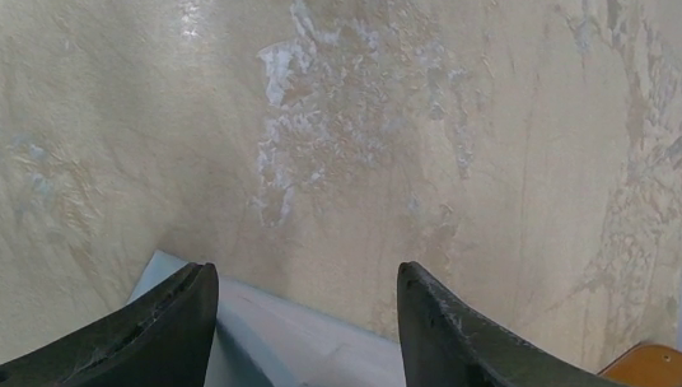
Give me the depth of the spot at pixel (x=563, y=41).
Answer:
Looks like 0.295 meters.
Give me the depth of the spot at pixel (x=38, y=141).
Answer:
Looks like 0.175 meters.
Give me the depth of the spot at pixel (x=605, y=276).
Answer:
Looks like 0.366 meters.
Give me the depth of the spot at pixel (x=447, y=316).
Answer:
Looks like 0.103 meters.
